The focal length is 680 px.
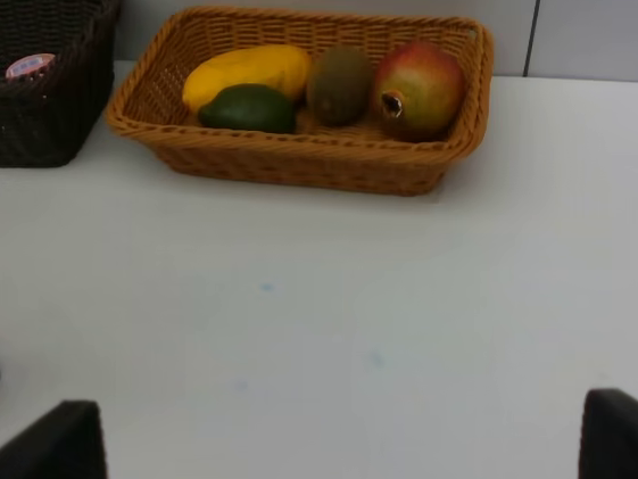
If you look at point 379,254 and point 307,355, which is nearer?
point 307,355

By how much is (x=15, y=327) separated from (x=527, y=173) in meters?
0.412

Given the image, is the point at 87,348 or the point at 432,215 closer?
the point at 87,348

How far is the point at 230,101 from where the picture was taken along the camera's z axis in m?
0.571

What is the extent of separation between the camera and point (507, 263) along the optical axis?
0.499 metres

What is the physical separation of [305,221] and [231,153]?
3.14 inches

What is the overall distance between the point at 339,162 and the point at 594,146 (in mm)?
223

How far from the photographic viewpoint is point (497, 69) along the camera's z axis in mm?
687

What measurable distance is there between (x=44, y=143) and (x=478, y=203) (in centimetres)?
36.8

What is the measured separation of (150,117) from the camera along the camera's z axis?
1.943 feet

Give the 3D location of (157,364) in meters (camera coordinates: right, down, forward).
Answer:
(-0.109, 0.084, 0.461)

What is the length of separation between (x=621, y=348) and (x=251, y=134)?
0.984 feet

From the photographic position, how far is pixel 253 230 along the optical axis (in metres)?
0.545

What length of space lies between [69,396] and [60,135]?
0.247 m

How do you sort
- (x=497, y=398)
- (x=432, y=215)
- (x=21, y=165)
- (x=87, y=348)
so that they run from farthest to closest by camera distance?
(x=21, y=165)
(x=432, y=215)
(x=87, y=348)
(x=497, y=398)

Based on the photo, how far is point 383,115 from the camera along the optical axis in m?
0.572

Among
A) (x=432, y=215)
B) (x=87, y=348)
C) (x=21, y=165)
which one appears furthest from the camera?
(x=21, y=165)

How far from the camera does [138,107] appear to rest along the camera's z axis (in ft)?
1.877

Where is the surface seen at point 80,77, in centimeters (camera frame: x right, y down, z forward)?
(-20.2, -13.6, 58.6)

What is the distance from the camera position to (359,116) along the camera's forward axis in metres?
0.627

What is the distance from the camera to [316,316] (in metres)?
0.478

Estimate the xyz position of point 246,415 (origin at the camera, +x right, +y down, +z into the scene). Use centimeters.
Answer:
(-4.6, 11.0, 42.7)
